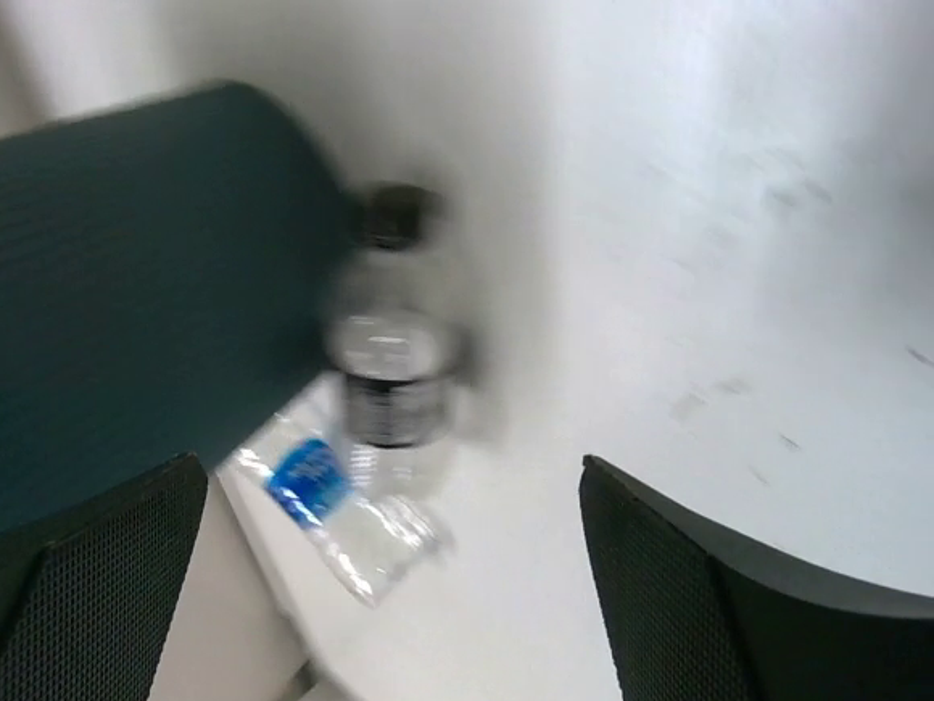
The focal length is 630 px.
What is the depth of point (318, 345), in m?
0.30
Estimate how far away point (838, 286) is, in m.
0.17
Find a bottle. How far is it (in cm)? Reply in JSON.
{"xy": [392, 339], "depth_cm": 26.2}
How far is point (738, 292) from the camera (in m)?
0.20
